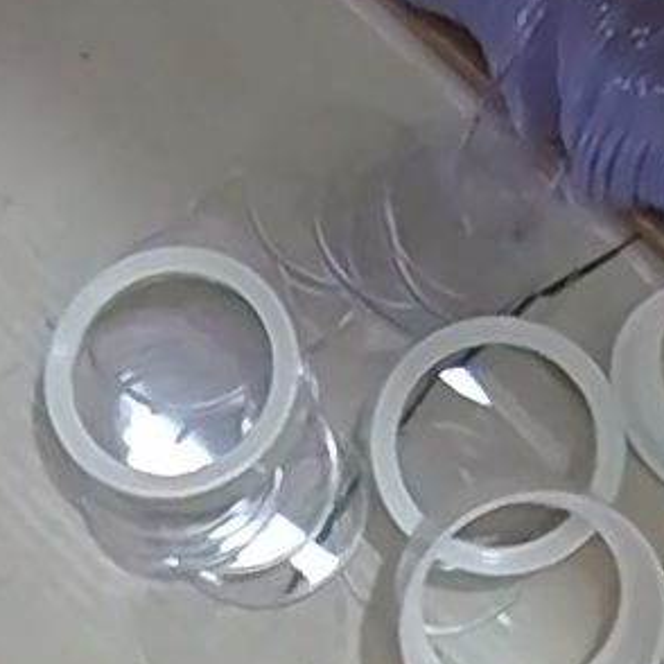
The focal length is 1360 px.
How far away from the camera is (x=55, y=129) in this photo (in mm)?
309

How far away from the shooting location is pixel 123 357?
11.58 inches

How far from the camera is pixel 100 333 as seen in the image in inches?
11.64

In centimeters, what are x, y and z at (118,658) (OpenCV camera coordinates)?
(-4.5, 6.9, 28.9)

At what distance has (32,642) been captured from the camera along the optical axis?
28.8 centimetres

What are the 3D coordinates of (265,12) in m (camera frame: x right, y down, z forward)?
(-0.016, -0.075, 0.318)

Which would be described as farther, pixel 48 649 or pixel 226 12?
pixel 226 12

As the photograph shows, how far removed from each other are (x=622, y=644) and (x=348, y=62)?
0.142m

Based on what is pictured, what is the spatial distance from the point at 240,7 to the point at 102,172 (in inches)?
2.04

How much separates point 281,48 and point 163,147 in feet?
0.121

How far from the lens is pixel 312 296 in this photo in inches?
11.78

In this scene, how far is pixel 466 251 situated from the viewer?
0.302 meters

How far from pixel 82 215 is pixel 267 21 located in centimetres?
6.4

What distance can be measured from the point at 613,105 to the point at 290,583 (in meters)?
0.120

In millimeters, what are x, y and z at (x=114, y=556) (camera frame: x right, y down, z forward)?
(-46, 48, 290)

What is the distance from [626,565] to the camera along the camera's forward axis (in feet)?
0.916

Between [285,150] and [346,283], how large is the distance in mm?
35

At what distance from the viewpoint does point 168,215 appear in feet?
0.997

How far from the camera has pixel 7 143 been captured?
308mm
